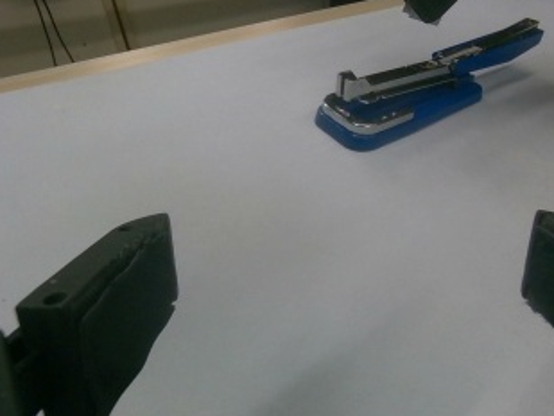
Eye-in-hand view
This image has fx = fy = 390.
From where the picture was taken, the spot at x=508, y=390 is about 5.4 inches away.
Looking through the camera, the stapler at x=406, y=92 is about 10.4 inches away.
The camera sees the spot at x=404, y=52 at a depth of 14.5 inches.
